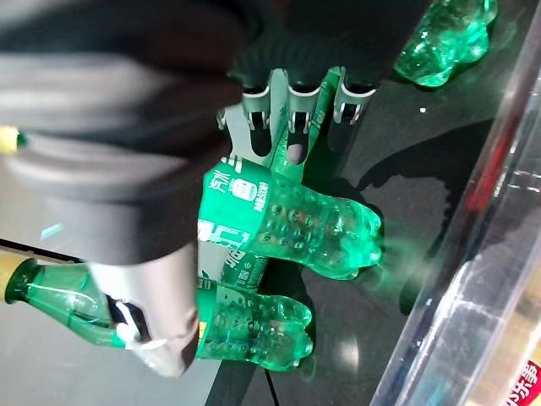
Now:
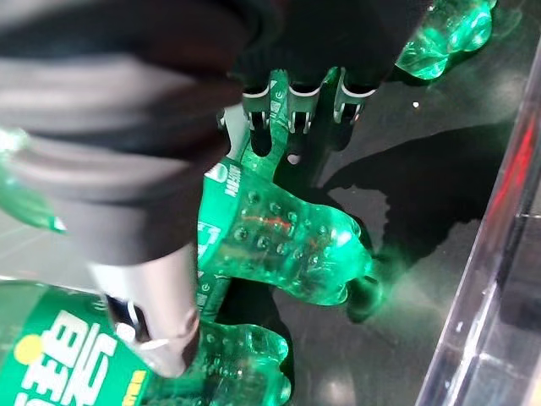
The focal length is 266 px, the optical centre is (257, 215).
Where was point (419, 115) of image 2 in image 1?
[426, 119]
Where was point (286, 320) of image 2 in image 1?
[311, 293]
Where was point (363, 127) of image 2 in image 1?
[375, 129]
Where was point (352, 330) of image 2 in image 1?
[358, 303]
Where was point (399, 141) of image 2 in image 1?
[407, 144]
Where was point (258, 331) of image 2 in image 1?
[288, 302]
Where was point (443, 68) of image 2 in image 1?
[447, 77]
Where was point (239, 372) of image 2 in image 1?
[272, 329]
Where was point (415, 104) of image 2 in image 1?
[422, 109]
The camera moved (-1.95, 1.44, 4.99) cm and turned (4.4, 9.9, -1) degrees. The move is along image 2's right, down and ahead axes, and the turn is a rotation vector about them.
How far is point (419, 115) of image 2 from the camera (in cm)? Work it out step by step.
Match in image 1: (426, 119)
Lens distortion: small
With the camera's turn undone = (426, 119) rotated by (-4.4, -9.9, 1) degrees = (366, 151)
Shift in x = 366 - 419 = -53 px
Pixels from centre = 366 - 257 = 109 px
Depth = (focal length * move right - pixels from centre * move ahead) / shift = (266 * (-1.95) - 109 * 4.99) / (-53) = (-518.7 - 543.91) / (-53) = -1062.61 / (-53) = 20.0 cm
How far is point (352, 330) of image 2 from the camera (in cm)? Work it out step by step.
Match in image 1: (358, 303)
Lens distortion: small
With the camera's turn undone = (358, 303) rotated by (-4.4, -9.9, 1) degrees = (309, 323)
Shift in x = 309 - 352 = -43 px
Pixels from centre = 309 - 257 = 52 px
Depth = (focal length * move right - pixels from centre * move ahead) / shift = (266 * (-1.95) - 52 * 4.99) / (-43) = (-518.7 - 259.48) / (-43) = -778.18 / (-43) = 18.1 cm
